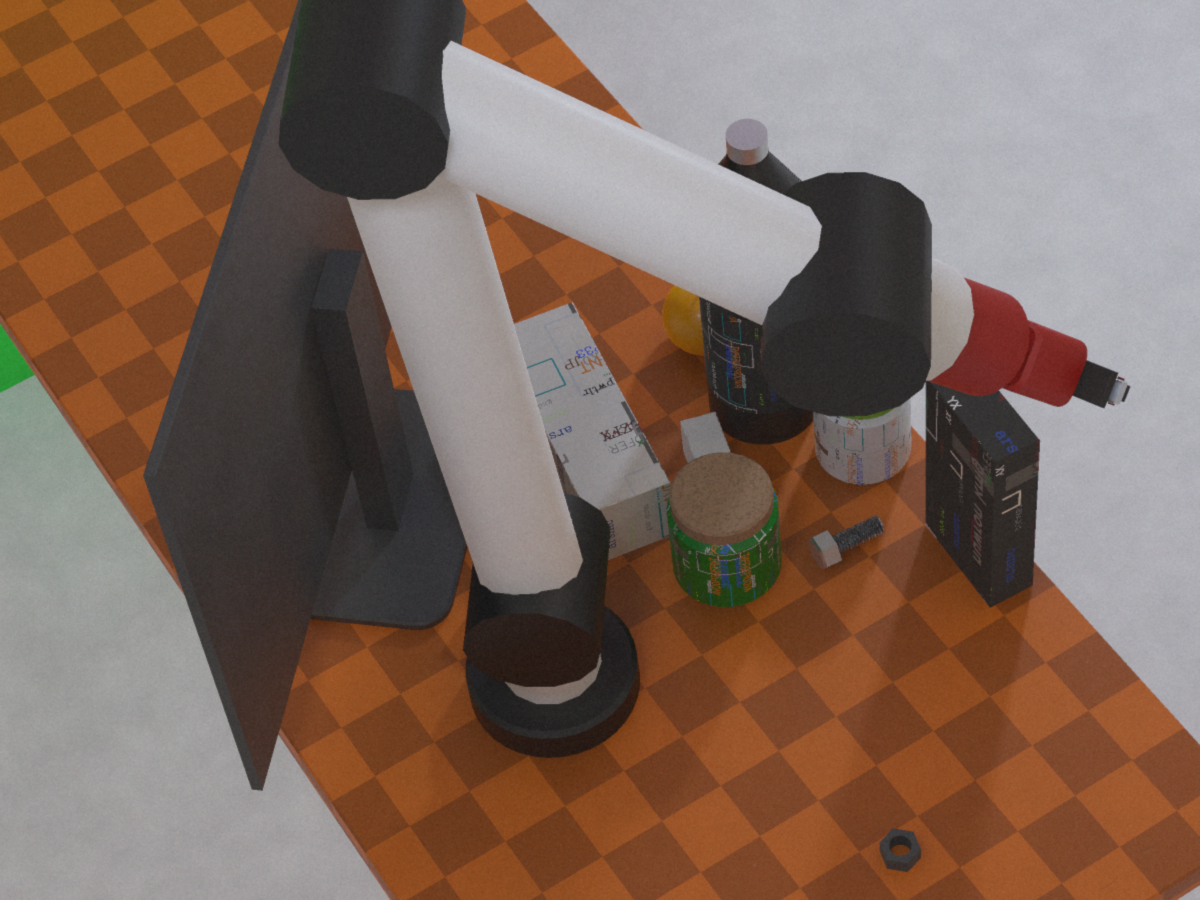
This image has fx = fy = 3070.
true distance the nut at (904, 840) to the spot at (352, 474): 54 centimetres.
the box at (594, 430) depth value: 234 centimetres.
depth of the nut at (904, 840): 218 centimetres.
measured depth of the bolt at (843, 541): 232 centimetres.
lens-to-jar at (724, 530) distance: 224 centimetres.
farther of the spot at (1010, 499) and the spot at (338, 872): The spot at (338, 872).
